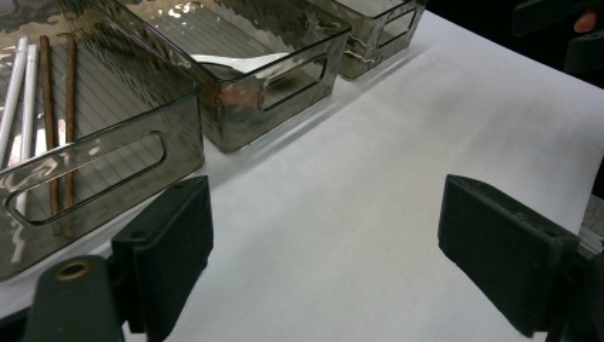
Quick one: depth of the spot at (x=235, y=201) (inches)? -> around 9.5 in
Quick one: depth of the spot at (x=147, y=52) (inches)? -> around 9.4 in
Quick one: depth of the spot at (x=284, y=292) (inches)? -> around 8.0 in
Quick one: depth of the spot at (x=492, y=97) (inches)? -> around 15.4 in
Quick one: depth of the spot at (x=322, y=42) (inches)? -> around 10.3 in
